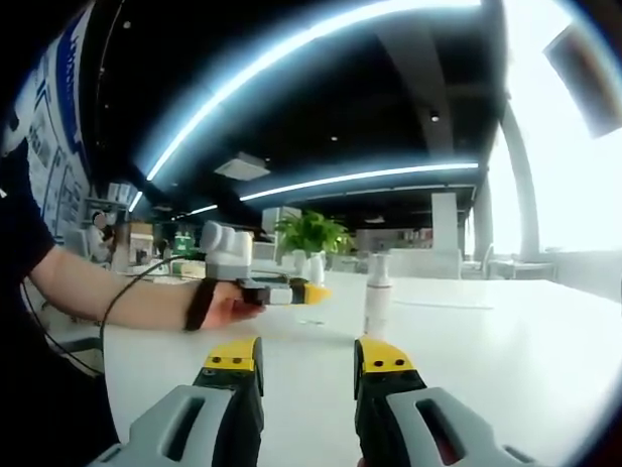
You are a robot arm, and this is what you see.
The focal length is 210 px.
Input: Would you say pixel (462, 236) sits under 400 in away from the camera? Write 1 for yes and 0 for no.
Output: 1
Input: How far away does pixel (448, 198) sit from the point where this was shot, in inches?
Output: 183.1 in.
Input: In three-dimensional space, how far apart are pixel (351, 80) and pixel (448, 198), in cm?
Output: 418.0 cm.
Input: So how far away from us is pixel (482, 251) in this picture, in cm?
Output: 351.7 cm.
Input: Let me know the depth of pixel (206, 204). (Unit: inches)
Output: 206.7 in.
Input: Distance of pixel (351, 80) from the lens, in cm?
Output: 193.2 cm.
